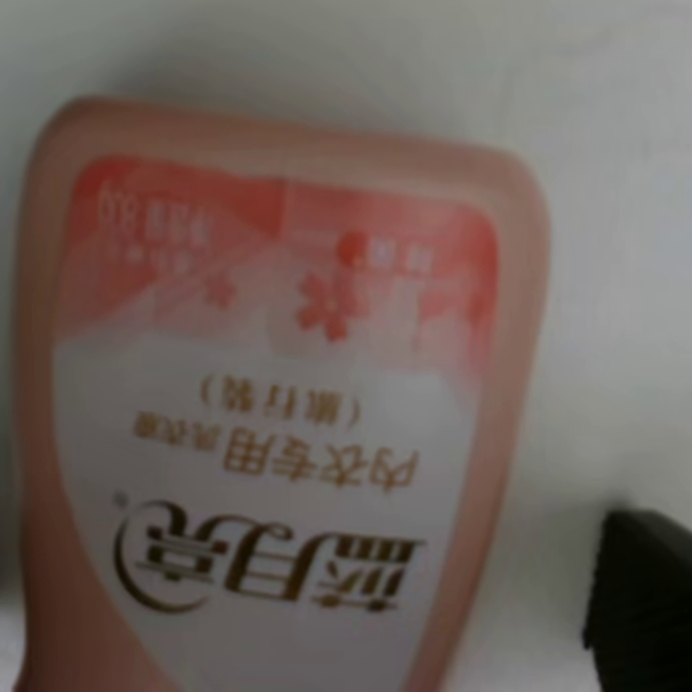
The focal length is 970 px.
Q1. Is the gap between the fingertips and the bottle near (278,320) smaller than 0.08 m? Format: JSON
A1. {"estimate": true}

